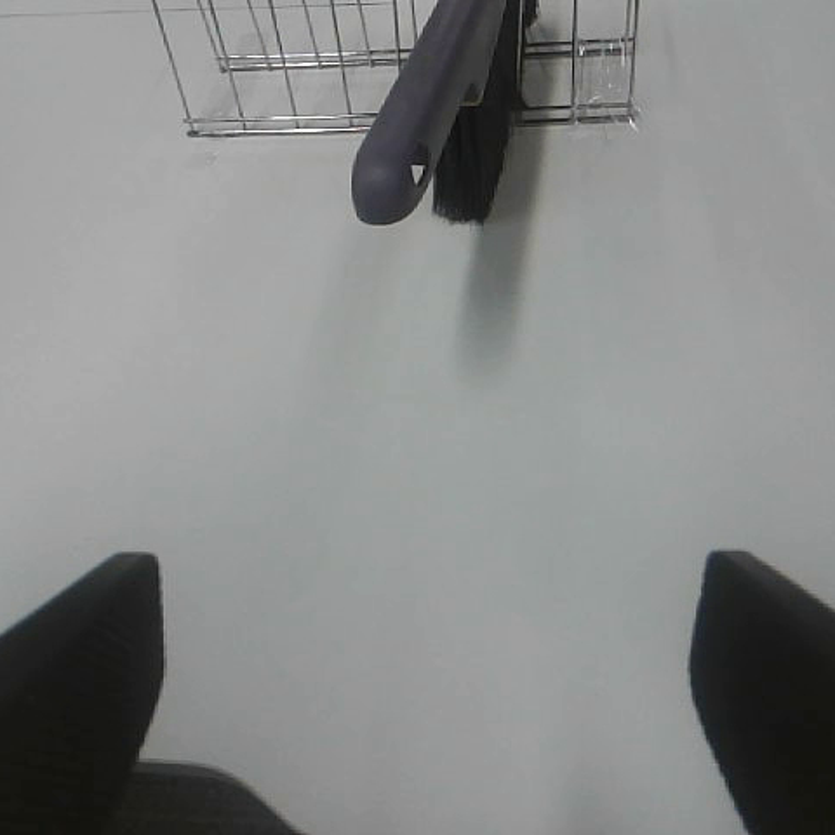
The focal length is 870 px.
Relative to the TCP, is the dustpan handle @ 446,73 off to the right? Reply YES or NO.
YES.
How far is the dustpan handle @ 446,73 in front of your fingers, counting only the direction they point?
About 28.7 centimetres.
